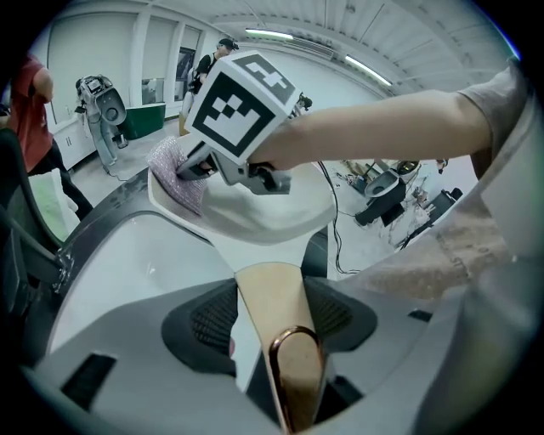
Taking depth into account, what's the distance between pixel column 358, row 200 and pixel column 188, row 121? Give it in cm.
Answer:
283.5
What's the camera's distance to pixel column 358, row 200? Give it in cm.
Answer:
225.6
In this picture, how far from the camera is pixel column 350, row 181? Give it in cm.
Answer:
264.8
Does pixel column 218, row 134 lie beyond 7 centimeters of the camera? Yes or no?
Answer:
Yes.
